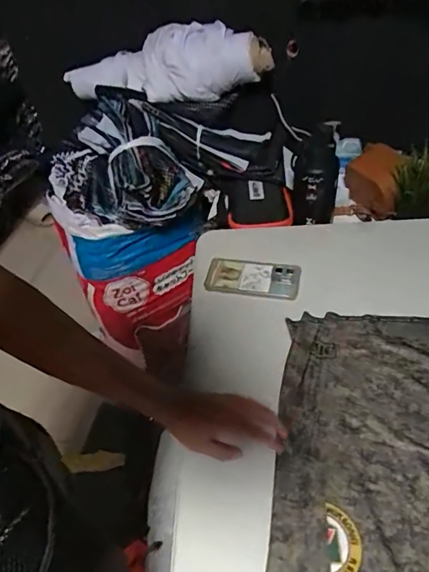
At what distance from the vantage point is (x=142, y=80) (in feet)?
3.387

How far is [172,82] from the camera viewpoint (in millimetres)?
989

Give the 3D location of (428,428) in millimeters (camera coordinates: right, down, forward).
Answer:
(293, 194, 587)

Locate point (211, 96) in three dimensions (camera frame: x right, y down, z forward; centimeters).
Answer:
(-0.7, -42.2, 101.7)

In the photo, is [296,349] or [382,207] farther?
[382,207]

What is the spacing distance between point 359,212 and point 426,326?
478 mm

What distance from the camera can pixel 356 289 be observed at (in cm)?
94.8

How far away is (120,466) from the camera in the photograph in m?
1.390

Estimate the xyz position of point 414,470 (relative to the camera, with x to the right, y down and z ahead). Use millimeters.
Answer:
(258, 237, 550)

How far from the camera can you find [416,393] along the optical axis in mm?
624

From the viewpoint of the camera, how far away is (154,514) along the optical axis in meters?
1.148

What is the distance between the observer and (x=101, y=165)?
1.044 m

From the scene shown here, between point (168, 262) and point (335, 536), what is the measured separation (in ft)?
2.816

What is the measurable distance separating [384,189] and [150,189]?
536 mm

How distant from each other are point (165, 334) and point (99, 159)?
1.833ft

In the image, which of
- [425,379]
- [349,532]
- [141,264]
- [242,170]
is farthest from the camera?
[141,264]

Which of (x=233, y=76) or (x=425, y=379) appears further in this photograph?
(x=233, y=76)

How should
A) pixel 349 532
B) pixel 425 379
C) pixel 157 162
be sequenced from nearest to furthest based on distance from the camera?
pixel 349 532, pixel 425 379, pixel 157 162

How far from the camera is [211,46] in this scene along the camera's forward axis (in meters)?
0.999

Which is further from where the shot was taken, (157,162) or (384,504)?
(157,162)

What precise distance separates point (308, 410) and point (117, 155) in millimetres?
671

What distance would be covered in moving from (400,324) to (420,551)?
0.339m

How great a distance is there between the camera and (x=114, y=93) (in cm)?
104.6
